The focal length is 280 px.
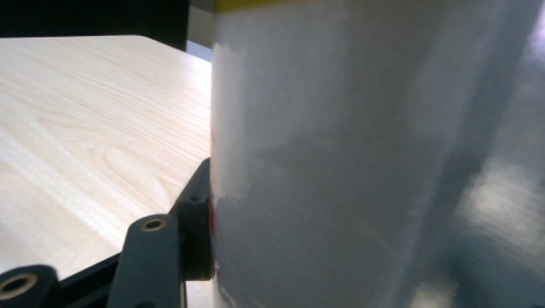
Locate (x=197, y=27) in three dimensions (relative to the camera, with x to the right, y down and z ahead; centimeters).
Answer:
(-39.3, -66.6, 146.6)

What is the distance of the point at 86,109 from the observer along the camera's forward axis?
32.7 centimetres

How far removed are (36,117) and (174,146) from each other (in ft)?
0.487

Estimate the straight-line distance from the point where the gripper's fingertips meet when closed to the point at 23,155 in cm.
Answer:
26.3

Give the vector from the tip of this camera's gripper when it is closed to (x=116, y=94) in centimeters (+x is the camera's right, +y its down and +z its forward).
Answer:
(-21.8, -8.7, 26.2)

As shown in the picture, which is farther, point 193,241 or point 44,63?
point 44,63

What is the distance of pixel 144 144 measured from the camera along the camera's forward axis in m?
0.293

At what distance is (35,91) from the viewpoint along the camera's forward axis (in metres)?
0.338

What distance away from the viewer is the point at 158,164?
27.1 cm

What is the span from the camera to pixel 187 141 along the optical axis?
0.314 m

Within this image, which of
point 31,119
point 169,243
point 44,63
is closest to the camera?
point 169,243

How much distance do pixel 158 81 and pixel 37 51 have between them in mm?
196

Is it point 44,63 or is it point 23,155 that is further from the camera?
point 44,63

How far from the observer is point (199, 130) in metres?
0.341

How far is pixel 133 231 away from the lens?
0.227ft

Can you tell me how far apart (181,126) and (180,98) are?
0.083 metres

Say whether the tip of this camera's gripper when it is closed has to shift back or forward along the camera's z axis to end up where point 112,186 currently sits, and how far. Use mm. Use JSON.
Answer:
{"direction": "forward", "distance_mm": 123}

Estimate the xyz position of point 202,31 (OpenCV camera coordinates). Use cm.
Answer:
(-36.7, -64.7, 146.9)

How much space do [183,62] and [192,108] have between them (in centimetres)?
20.0

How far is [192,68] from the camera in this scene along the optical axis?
1.689ft

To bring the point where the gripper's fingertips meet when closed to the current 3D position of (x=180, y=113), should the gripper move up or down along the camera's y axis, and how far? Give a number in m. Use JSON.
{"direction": "up", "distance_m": 0.059}

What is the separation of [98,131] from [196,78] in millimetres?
215

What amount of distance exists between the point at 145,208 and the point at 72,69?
315mm

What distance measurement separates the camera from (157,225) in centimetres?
7.4

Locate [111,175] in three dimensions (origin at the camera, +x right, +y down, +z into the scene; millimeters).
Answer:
(-142, 19, 245)

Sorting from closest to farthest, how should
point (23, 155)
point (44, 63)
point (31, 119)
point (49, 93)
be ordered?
point (23, 155), point (31, 119), point (49, 93), point (44, 63)

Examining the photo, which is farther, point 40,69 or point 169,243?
point 40,69
